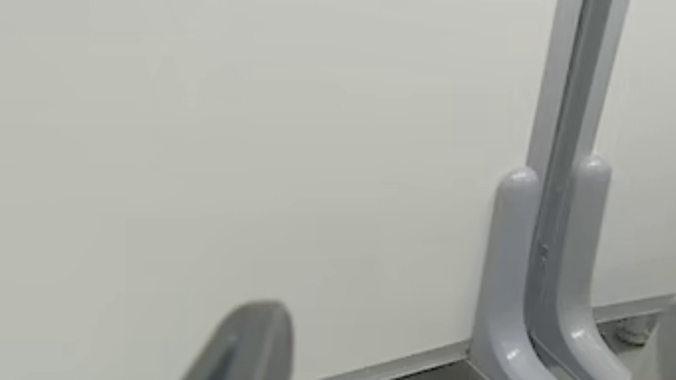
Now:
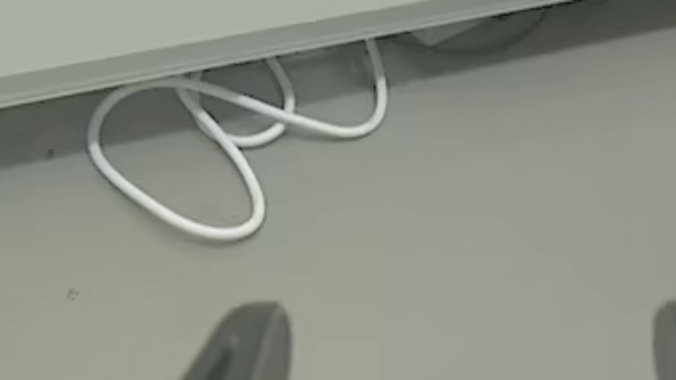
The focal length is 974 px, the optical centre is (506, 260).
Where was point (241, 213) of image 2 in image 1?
out of view
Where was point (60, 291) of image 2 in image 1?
out of view
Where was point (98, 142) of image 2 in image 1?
out of view
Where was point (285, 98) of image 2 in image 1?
out of view
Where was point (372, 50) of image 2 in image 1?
out of view
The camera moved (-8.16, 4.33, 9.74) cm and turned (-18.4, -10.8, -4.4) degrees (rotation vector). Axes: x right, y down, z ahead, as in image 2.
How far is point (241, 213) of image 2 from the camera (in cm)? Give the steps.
Match in image 1: out of view, so can't triangulate
Depth ≈ 58.5 cm
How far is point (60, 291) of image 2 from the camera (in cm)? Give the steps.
Match in image 1: out of view, so can't triangulate
Depth ≈ 53.5 cm
